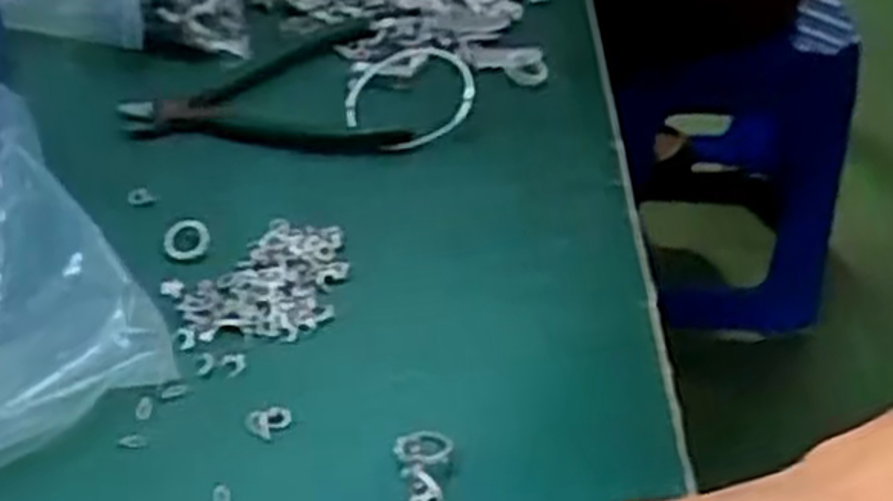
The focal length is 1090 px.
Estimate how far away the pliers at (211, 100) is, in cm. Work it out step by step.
Edge pixels: (118, 115), (368, 27)
Actual span across the view ≈ 13.6 cm
Apparent span = sqrt((368 - 118)^2 + (115 - 27)^2) = 265 px
Depth = focal length * actual span / apparent span = 1090 * 13.6 / 265 = 55.9 cm
